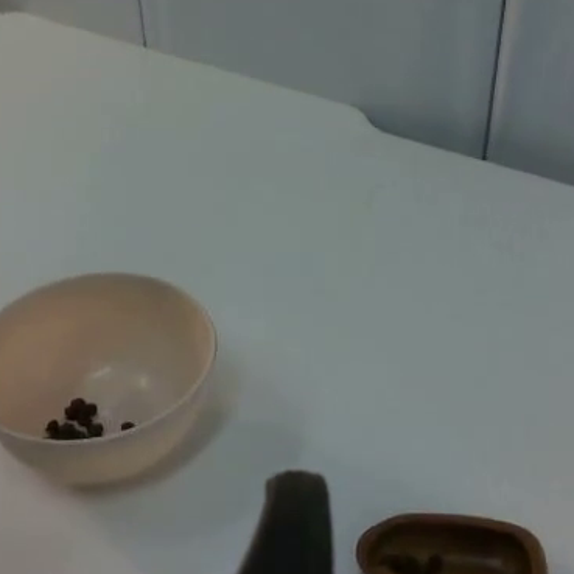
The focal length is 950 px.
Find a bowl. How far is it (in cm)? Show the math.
Pixel: (101, 336)
Endpoints: (15, 453), (179, 289)
Size in pixels = sqrt((179 - 15)**2 + (453 - 289)**2) = 232 px
Real size ~ 14.1 cm
Distance from the camera = focal length * real size / size in pixels = 950 * 14.1 / 232 = 57.7 cm
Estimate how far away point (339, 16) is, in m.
0.858
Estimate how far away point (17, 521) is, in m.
0.535
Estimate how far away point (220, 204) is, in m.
0.784
